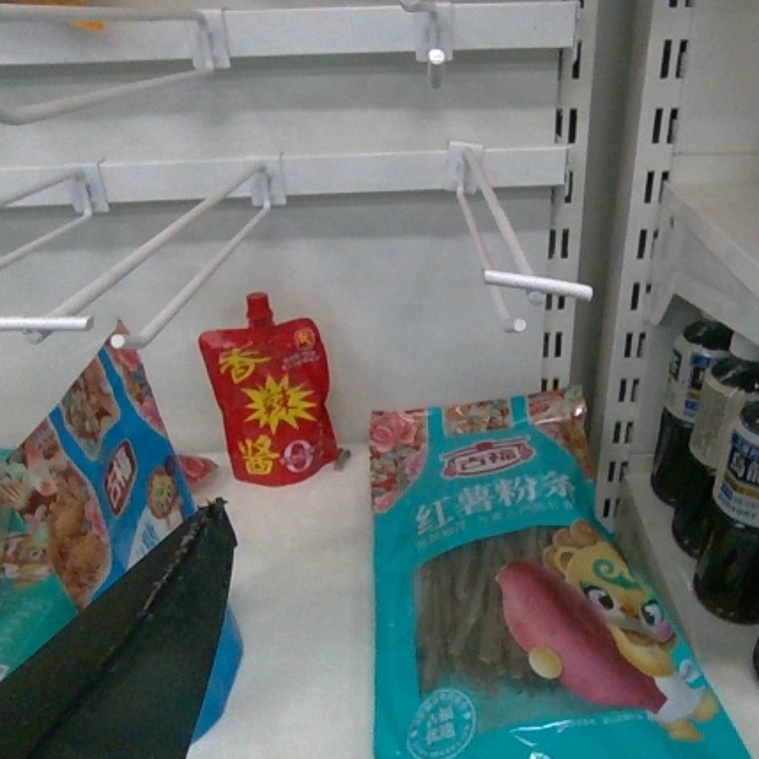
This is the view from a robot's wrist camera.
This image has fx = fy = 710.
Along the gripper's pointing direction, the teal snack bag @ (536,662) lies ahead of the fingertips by 19.7 cm.
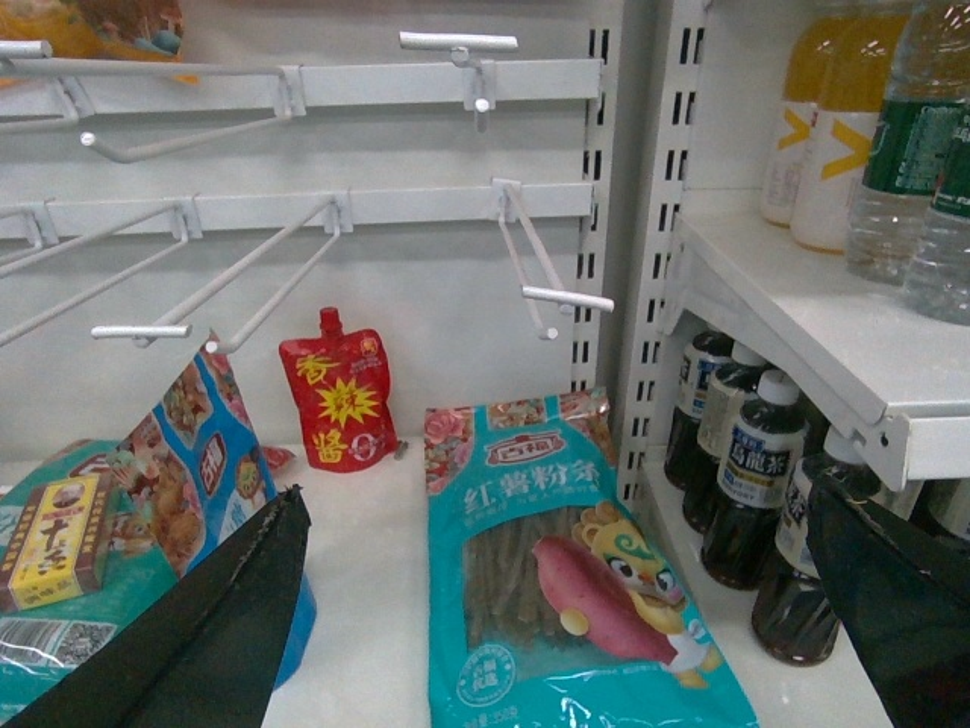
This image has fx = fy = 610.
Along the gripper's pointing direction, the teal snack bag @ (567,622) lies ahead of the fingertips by 19.9 cm.
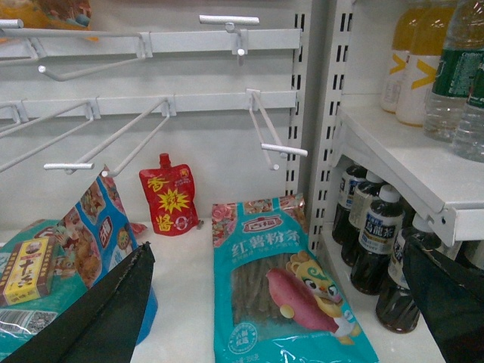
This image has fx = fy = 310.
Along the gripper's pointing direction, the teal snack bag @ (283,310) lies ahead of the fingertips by 19.9 cm.
